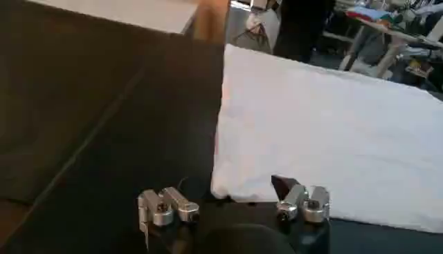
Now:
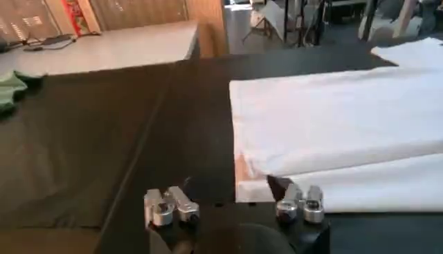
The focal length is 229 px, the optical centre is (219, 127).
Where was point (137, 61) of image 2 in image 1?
[125, 19]
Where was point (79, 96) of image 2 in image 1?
[44, 34]
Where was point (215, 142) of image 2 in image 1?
[198, 132]
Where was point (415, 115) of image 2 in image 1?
[399, 159]
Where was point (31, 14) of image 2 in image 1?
out of view
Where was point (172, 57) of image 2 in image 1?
[166, 27]
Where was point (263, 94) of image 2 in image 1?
[257, 95]
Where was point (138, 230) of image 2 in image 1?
[81, 217]
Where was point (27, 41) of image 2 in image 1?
out of view
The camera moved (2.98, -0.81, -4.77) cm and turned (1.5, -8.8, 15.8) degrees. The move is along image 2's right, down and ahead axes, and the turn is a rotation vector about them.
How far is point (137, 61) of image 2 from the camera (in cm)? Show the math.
Same point in image 1: (125, 19)
Lens distortion: small
With the camera's turn undone = (125, 19) rotated by (-1.5, 8.8, -15.8) degrees = (141, 55)
Shift in y = 55 - 61 = -6 px, too small to triangulate
Estimated depth ≈ 73.3 cm
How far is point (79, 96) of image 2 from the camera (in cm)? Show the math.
Same point in image 1: (44, 34)
Lens distortion: small
With the camera's turn undone = (44, 34) rotated by (-1.5, 8.8, -15.8) degrees = (80, 91)
Shift in y = 91 - 96 = -5 px, too small to triangulate
Estimated depth ≈ 57.1 cm
